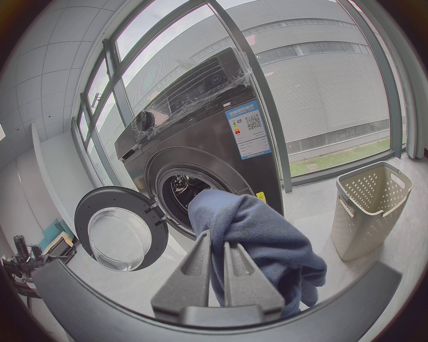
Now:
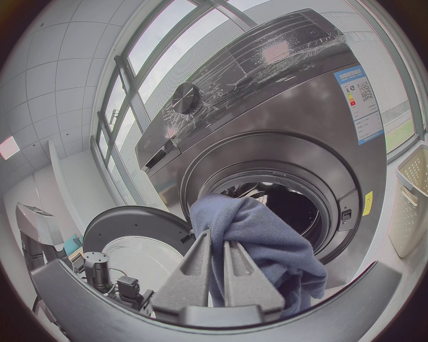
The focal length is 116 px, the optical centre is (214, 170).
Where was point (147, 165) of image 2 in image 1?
[123, 157]
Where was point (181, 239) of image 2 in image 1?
[144, 210]
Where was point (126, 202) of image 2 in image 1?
[104, 184]
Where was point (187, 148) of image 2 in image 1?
[146, 150]
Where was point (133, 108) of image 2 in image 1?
[115, 94]
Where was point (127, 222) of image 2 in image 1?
[108, 198]
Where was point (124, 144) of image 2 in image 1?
[103, 126]
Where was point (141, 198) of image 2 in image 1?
[118, 180]
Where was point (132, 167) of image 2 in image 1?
[110, 150]
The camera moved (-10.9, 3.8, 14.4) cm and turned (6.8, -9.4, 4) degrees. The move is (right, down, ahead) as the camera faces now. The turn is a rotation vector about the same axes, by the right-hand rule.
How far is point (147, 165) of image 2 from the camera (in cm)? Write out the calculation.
Match in image 1: (123, 157)
Lens distortion: too large to triangulate
Estimated depth ≈ 33.2 cm
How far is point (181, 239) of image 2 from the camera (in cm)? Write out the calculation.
Match in image 1: (144, 210)
Lens distortion: too large to triangulate
Estimated depth ≈ 30.3 cm
